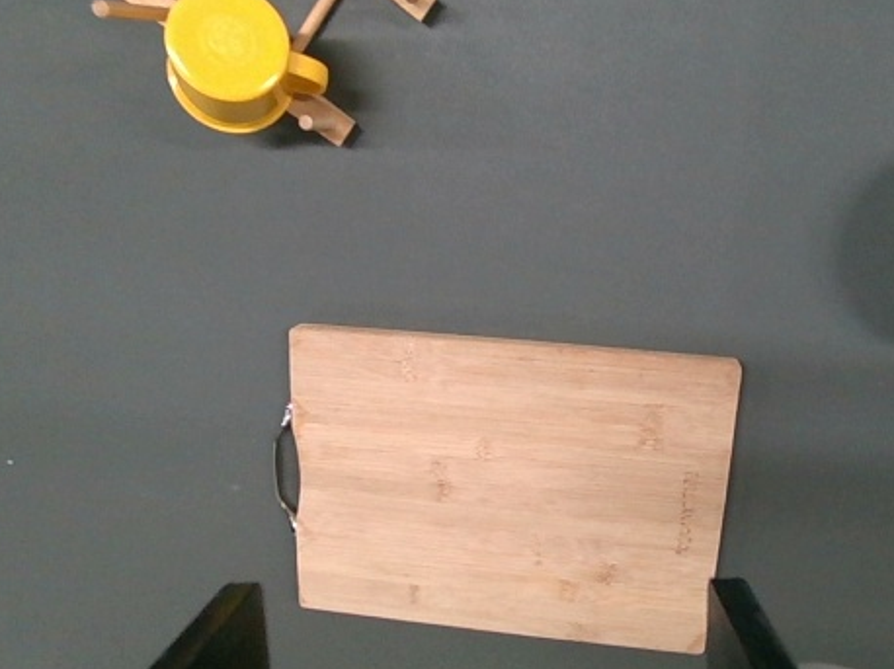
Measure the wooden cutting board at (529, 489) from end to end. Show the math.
Actual size ≈ 32.3 cm
Edges: (301, 471), (723, 506)
Size in the image = √((723 − 301)² + (506 − 471)²) = 423 px
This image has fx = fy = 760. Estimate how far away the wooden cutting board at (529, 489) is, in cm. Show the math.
Distance from the camera = focal length × actual size ÷ size in the image = 760 × 32.3 ÷ 423 = 58.0 cm
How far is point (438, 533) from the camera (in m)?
0.588
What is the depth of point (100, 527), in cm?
63.3
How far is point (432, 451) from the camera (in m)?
0.571
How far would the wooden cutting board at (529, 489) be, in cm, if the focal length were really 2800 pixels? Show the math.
Distance from the camera = focal length × actual size ÷ size in the image = 2800 × 32.3 ÷ 423 = 213.8 cm
